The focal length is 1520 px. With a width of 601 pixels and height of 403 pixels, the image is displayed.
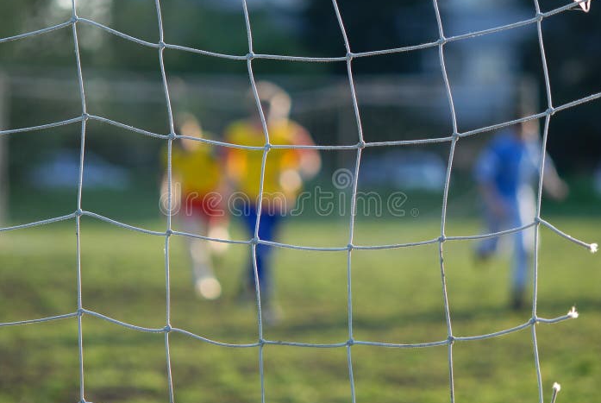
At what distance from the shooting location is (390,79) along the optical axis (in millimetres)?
50249

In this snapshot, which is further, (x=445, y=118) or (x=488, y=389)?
(x=445, y=118)

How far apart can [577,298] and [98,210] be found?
2157cm

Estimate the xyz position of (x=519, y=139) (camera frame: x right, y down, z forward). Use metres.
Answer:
(1.74, -0.49, 12.07)

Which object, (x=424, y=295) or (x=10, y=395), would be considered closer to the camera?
(x=10, y=395)

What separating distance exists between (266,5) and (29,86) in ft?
103

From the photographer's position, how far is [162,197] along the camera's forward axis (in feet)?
48.2

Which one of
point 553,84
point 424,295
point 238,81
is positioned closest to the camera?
point 424,295

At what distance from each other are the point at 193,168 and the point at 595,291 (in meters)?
3.81

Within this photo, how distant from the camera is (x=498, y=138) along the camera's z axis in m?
12.4

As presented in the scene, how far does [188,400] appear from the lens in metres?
7.42

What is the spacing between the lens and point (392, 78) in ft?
169

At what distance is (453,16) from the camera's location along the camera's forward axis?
6144 cm

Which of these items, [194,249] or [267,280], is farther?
[194,249]

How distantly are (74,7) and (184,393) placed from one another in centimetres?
238

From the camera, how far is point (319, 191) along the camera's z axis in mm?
32597

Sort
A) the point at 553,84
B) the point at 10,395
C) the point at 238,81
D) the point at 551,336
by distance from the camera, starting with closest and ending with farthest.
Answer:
the point at 10,395 → the point at 551,336 → the point at 238,81 → the point at 553,84

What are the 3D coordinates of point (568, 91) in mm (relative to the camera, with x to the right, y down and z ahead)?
(8533, -3485, 48295)

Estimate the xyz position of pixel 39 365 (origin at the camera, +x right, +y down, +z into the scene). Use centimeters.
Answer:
(-147, 92, 855)

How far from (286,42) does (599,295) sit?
4244 centimetres

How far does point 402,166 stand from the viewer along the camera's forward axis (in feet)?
136

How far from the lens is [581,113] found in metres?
49.4

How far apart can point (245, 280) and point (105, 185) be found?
117ft
